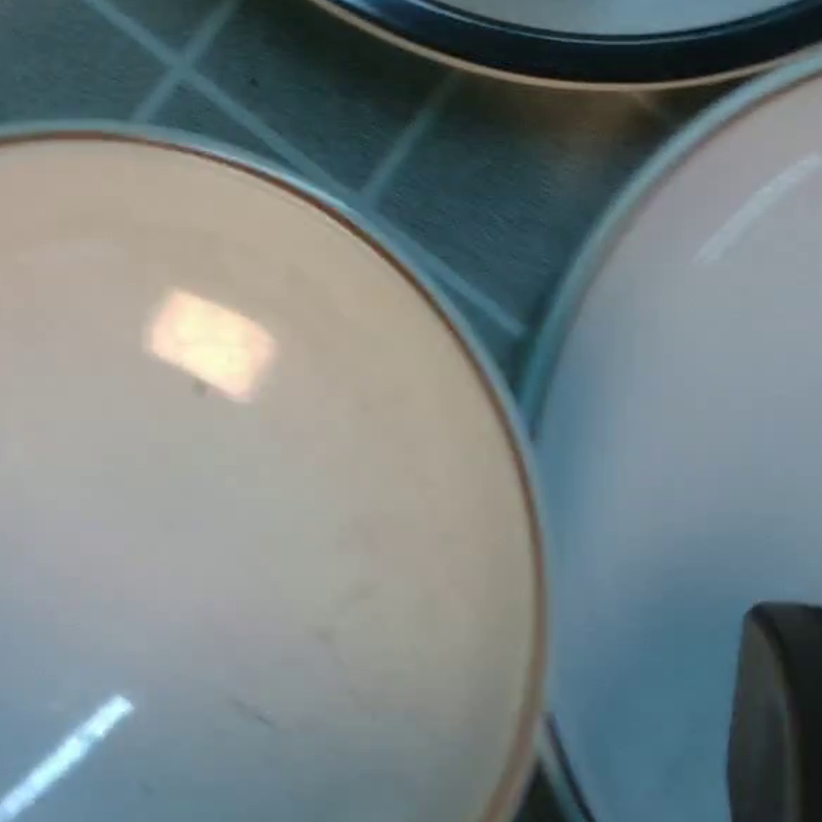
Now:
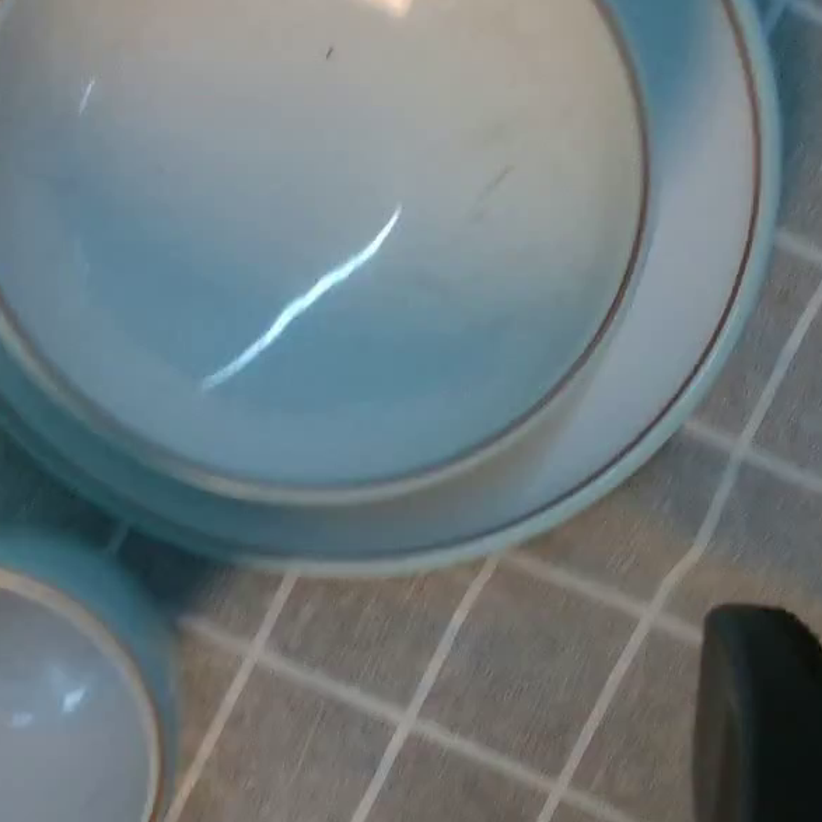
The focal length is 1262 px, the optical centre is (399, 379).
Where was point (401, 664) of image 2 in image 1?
out of view
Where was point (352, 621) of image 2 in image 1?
out of view
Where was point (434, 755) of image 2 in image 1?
out of view
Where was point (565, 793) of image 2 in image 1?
out of view
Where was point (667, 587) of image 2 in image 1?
out of view
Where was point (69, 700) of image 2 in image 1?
out of view
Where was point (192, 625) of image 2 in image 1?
out of view
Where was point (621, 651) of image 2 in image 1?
out of view
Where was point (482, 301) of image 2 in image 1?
out of view
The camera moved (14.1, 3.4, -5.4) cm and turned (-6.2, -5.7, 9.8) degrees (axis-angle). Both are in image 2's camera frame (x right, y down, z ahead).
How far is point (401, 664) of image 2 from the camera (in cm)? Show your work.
Match in image 1: out of view, so can't triangulate
Depth by eye: about 28.9 cm
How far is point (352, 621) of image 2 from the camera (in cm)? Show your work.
Match in image 1: out of view, so can't triangulate
Depth by eye: about 28.8 cm
